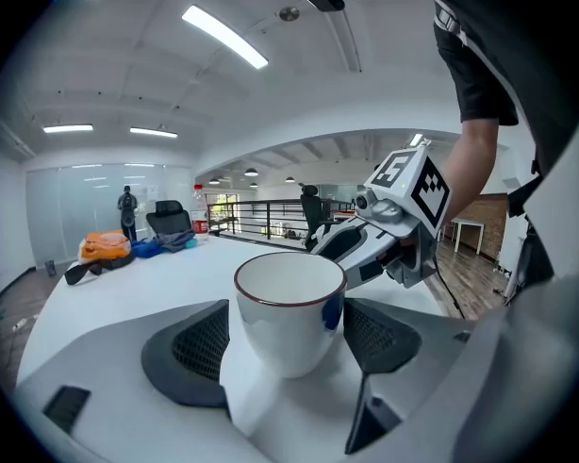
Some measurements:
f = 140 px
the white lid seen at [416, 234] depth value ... not in frame
cup position in the image ... [289, 315]
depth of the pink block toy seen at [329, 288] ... not found
pixel [195, 122] depth ... 3.35 m
